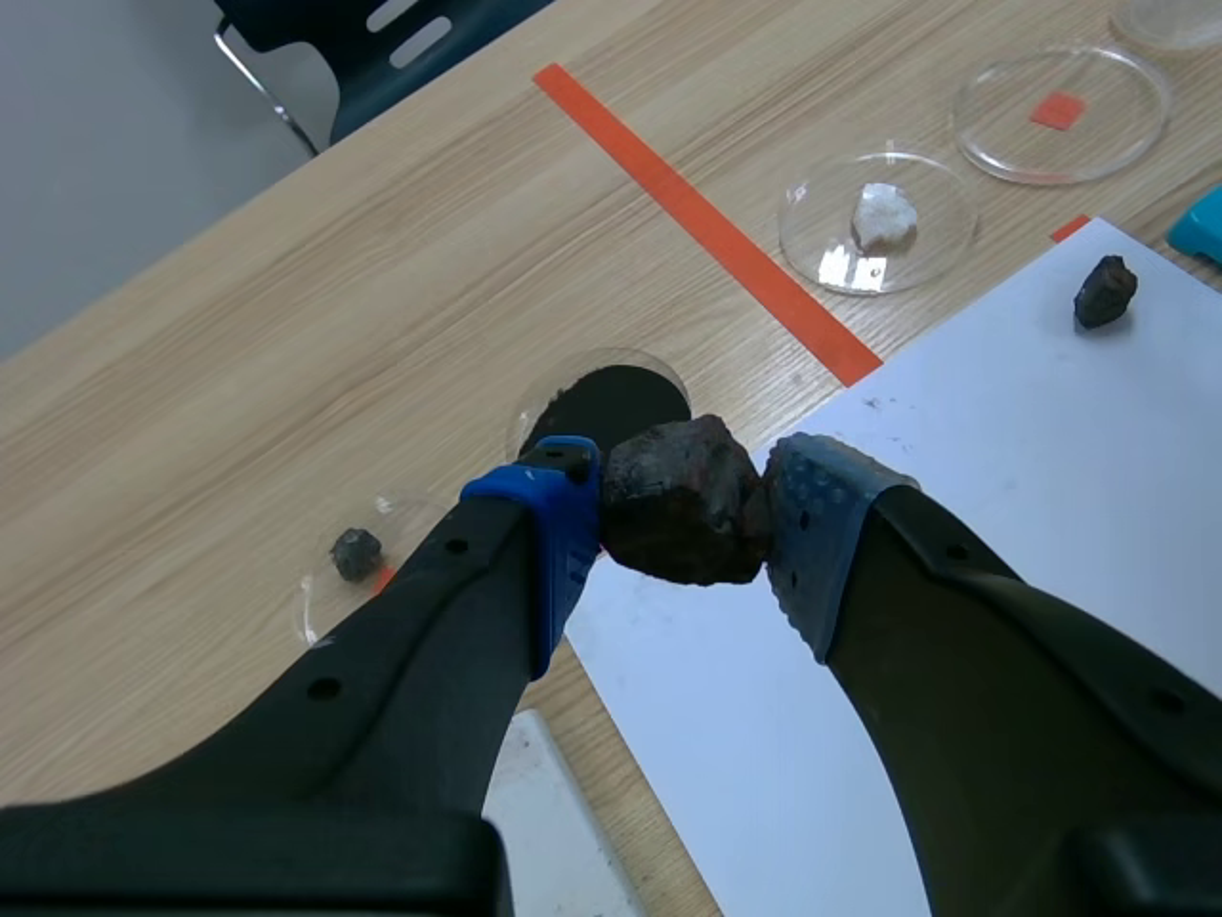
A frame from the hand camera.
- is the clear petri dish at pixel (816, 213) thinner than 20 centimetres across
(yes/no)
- Yes
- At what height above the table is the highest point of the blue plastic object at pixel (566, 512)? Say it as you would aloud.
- Nineteen centimetres
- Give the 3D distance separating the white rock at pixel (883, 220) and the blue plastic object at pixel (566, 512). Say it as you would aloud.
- Twenty-nine centimetres
